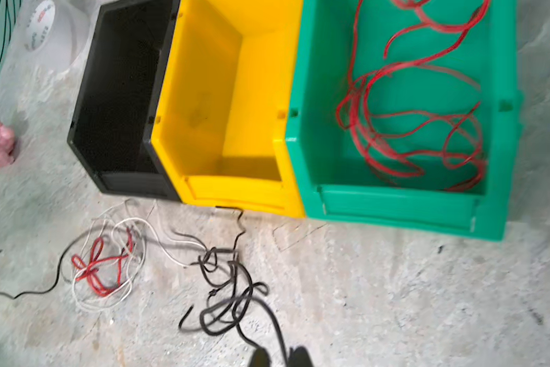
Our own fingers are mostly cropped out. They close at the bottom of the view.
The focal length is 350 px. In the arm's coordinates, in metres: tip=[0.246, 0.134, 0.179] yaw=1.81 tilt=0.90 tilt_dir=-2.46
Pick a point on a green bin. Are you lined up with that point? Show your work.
Green bin: at (344, 194)
Where the gripper would land if lowered vertically: (393, 318)
Offset right in the picture: about -0.012 m
Offset up in the picture: about 0.072 m
Picture right, in the arm's axes = (cos(yaw), sin(yaw)) = (cos(1.81), sin(1.81)) = (-0.237, 0.972)
Picture up, in the arm's axes = (-sin(yaw), cos(yaw)) = (-0.972, -0.237)
Move = offset right * picture right + offset up * picture up = -0.012 * (-0.237, 0.972) + 0.072 * (-0.972, -0.237) = (-0.067, -0.029) m
New position = tip + move = (0.246, 0.134) + (-0.067, -0.029) = (0.179, 0.105) m
Length of the move = sqrt((-0.067)^2 + (-0.029)^2) = 0.073 m
Lined up (within 0.02 m)? 0.073 >= 0.02, so no
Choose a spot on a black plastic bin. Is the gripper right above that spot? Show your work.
Black plastic bin: at (136, 22)
Where the gripper would land if lowered vertically: (393, 318)
Offset right in the picture: about -0.223 m
Offset up in the picture: about 0.271 m
Picture right, in the arm's axes = (cos(yaw), sin(yaw)) = (cos(1.81), sin(1.81)) = (-0.237, 0.972)
Picture up, in the arm's axes = (-sin(yaw), cos(yaw)) = (-0.972, -0.237)
Move = offset right * picture right + offset up * picture up = -0.223 * (-0.237, 0.972) + 0.271 * (-0.972, -0.237) = (-0.211, -0.281) m
New position = tip + move = (0.246, 0.134) + (-0.211, -0.281) = (0.035, -0.147) m
Length of the move = sqrt((-0.211)^2 + (-0.281)^2) = 0.351 m
Lined up (within 0.02 m)? 0.351 >= 0.02, so no
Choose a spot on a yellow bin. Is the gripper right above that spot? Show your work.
Yellow bin: at (219, 146)
Where the gripper would land if lowered vertically: (393, 318)
Offset right in the picture: about -0.143 m
Offset up in the picture: about 0.140 m
Picture right, in the arm's axes = (cos(yaw), sin(yaw)) = (cos(1.81), sin(1.81)) = (-0.237, 0.972)
Picture up, in the arm's axes = (-sin(yaw), cos(yaw)) = (-0.972, -0.237)
Move = offset right * picture right + offset up * picture up = -0.143 * (-0.237, 0.972) + 0.140 * (-0.972, -0.237) = (-0.102, -0.172) m
New position = tip + move = (0.246, 0.134) + (-0.102, -0.172) = (0.144, -0.038) m
Length of the move = sqrt((-0.102)^2 + (-0.172)^2) = 0.200 m
Lined up (within 0.02 m)? 0.200 >= 0.02, so no
